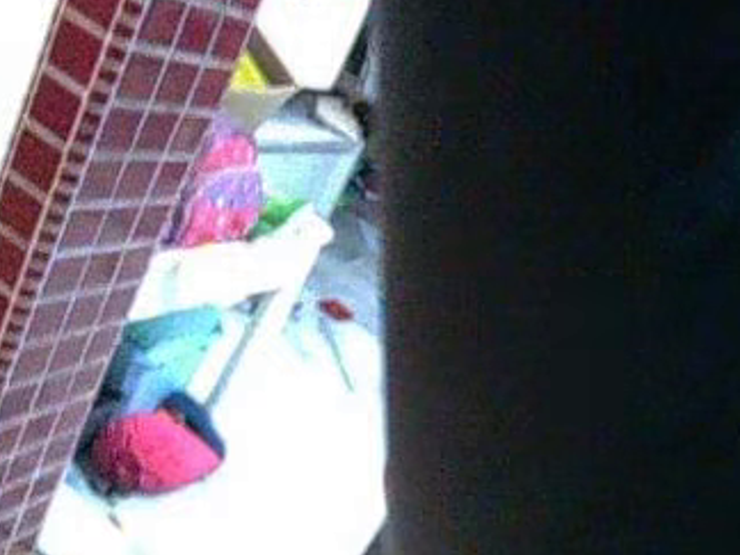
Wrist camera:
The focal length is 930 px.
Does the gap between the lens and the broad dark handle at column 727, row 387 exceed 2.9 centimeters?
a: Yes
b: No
a
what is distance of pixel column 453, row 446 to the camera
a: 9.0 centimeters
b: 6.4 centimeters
b
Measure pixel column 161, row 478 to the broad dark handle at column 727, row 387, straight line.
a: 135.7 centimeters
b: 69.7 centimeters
a
